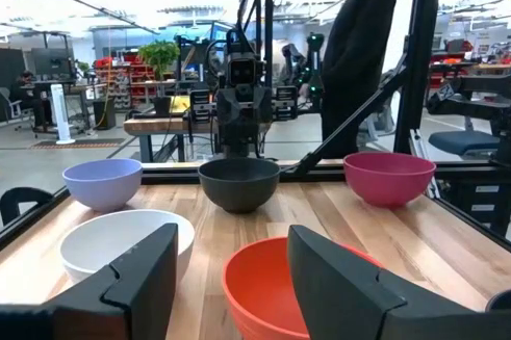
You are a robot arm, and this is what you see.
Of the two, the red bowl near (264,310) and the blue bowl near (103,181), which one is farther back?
Probably the blue bowl.

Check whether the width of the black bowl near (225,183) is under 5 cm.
No

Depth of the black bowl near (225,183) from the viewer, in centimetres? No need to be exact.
Around 56 cm.

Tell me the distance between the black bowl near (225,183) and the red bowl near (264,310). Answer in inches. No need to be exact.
The distance is about 10 in.

